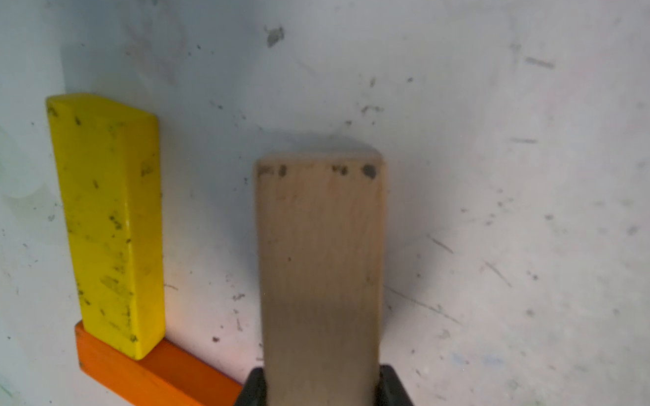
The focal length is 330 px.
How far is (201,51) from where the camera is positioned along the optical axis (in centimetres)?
9.0

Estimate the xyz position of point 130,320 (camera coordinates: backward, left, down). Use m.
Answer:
(-0.122, 0.072, 0.041)

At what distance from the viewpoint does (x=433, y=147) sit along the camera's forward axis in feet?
0.261

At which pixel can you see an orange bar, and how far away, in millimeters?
(164, 385), 131 millimeters

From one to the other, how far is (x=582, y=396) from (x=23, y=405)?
0.345m

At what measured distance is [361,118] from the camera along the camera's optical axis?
0.082m

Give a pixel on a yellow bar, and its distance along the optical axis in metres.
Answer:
(111,220), 0.106 metres

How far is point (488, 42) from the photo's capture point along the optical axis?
0.068 metres

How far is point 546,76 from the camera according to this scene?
0.221 feet

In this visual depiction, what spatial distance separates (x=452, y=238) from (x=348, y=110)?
40 millimetres

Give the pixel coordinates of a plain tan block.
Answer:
(320, 281)

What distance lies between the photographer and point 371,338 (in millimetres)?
82

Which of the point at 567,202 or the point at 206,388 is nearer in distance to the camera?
the point at 567,202

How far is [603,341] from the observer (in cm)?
8.3

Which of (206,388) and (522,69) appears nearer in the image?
(522,69)

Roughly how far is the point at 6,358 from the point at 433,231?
0.297 meters

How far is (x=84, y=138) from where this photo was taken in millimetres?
96

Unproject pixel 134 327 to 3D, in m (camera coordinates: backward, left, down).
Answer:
(-0.124, 0.071, 0.043)

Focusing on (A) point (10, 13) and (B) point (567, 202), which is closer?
(B) point (567, 202)
